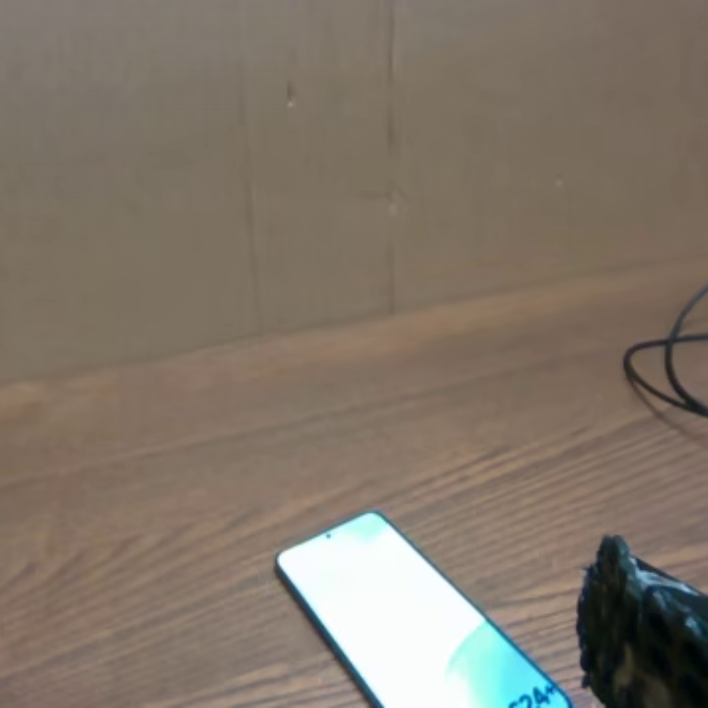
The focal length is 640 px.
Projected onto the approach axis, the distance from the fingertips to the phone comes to 15.2 cm.
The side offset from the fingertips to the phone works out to 7.0 cm right.
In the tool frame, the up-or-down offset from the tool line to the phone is 20.2 cm down.
